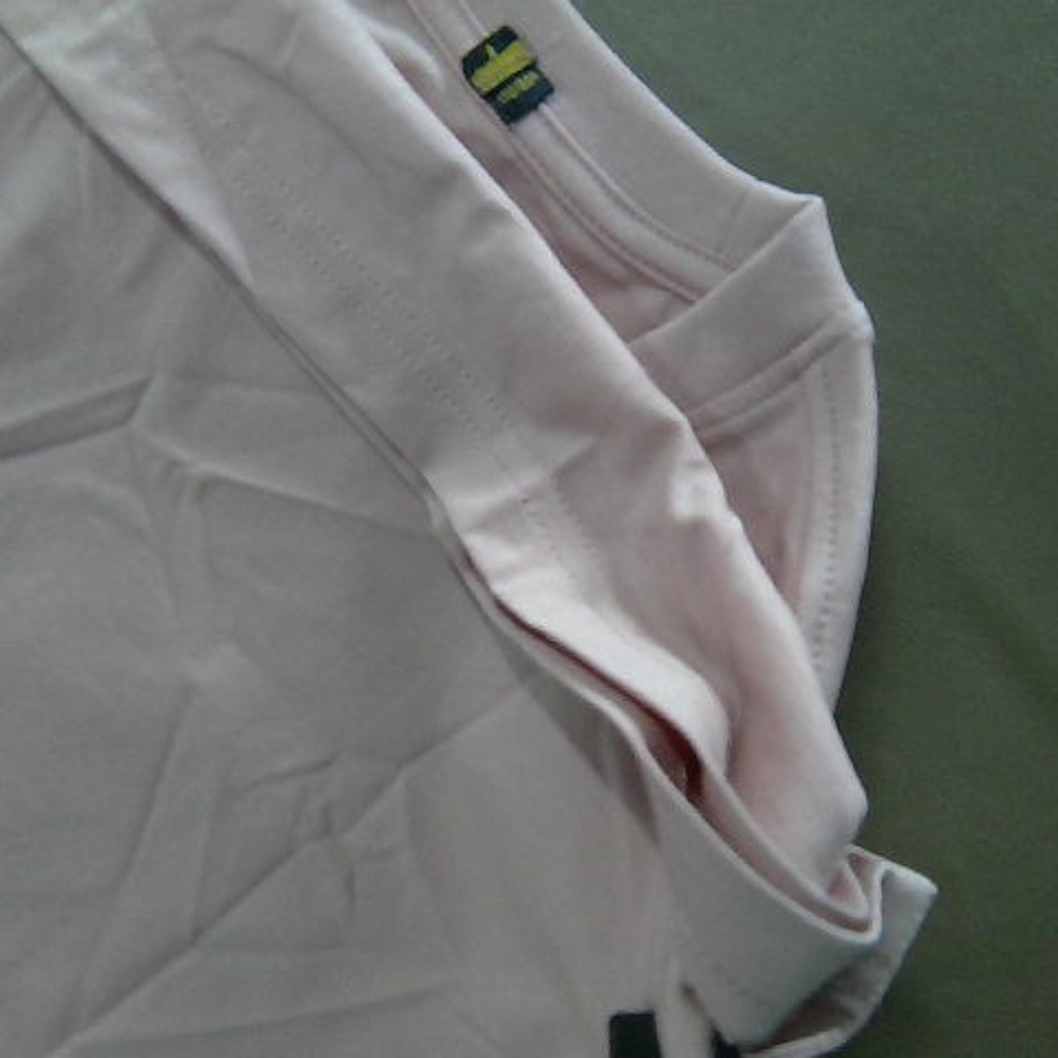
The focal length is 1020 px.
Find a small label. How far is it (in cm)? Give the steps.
Position in the image: (510, 73)
Edge pixels: (480, 41), (536, 109)
Size in pixels = √((536 − 480)² + (109 − 41)²) = 88 px
Actual size ≈ 1.7 cm
Depth = focal length × actual size / size in pixels = 1020 × 1.7 / 88 = 19.7 cm
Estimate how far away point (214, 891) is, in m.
0.196
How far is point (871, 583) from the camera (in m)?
0.190
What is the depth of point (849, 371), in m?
0.186
